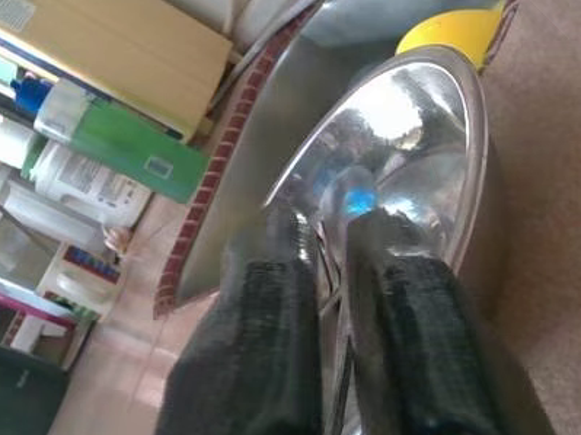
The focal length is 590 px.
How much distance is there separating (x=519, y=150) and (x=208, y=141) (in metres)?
0.531

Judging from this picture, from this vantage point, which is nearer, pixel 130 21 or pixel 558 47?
pixel 558 47

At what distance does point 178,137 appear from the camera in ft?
2.132

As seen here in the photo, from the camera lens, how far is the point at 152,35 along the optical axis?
659mm

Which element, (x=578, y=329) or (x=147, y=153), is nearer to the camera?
(x=578, y=329)

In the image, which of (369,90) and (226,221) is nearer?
(369,90)

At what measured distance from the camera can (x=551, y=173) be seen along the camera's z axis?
139mm

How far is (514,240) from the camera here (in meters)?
0.140

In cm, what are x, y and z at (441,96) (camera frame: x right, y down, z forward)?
(4.5, -3.6, 17.4)

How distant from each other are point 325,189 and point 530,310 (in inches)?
4.54

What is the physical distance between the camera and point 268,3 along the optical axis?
0.672 m

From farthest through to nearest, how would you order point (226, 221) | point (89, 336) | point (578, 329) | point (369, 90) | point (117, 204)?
point (117, 204)
point (89, 336)
point (226, 221)
point (369, 90)
point (578, 329)

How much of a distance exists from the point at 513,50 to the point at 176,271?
1.303ft

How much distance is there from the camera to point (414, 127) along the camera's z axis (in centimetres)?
19.5

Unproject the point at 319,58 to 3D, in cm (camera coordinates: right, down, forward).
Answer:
(3.0, -16.1, 59.4)

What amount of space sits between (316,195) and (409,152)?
0.152ft

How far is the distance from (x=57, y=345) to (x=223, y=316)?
1009 millimetres

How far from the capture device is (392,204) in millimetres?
196

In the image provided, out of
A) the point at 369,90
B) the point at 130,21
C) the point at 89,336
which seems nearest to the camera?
the point at 369,90

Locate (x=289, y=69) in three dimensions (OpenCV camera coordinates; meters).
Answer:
(-0.001, -0.154, 0.605)

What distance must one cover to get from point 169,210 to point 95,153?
129mm

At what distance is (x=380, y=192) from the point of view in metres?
0.206

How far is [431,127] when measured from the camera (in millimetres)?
187
